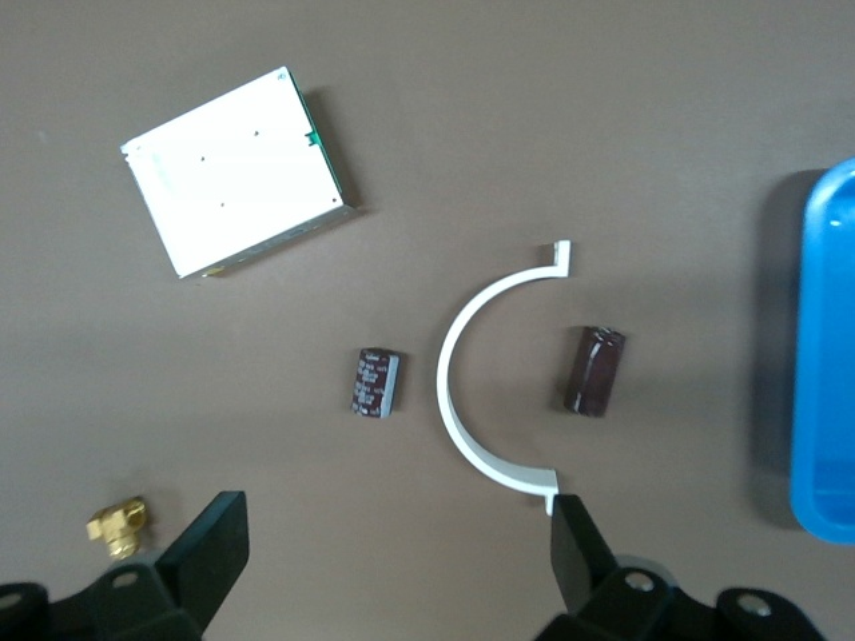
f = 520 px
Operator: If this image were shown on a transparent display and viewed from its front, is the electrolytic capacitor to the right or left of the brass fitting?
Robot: right
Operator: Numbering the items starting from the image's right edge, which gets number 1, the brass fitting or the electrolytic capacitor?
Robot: the electrolytic capacitor
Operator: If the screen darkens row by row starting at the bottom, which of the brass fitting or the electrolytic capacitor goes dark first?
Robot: the brass fitting
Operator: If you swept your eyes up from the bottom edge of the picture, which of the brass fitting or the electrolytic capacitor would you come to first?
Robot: the brass fitting
